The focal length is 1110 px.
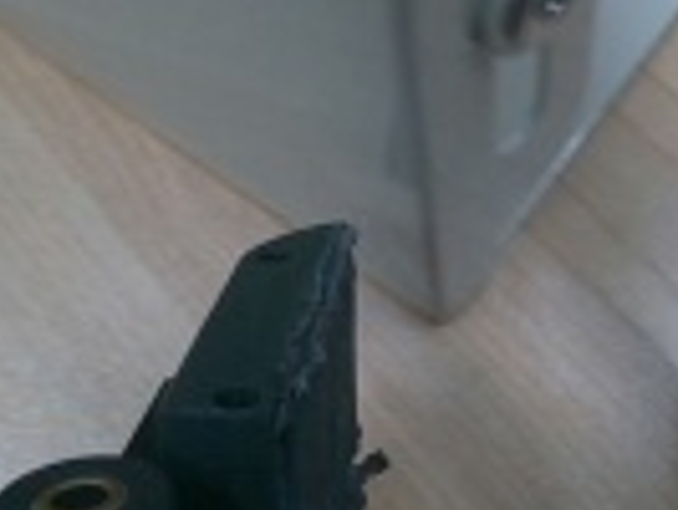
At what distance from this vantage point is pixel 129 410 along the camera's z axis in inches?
4.76

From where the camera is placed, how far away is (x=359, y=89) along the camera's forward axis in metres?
0.100

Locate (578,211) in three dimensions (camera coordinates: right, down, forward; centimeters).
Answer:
(2.7, -0.5, 12.4)

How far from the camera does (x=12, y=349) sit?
126mm

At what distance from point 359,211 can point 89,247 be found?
0.035m

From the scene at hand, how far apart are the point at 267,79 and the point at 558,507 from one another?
0.051 m

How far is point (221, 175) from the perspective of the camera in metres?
0.132

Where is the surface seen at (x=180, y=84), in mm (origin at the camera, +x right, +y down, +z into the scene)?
(-17, -18, 123)

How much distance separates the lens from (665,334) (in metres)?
0.116

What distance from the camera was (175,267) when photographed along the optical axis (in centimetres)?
12.8

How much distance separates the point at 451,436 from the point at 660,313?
0.086ft

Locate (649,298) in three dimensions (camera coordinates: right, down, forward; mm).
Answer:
(34, 5, 118)

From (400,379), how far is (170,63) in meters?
0.042

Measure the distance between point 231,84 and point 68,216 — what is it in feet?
0.098

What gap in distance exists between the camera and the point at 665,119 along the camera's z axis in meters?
0.128

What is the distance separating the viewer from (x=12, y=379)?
0.407ft

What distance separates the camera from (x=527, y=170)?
11.9 cm
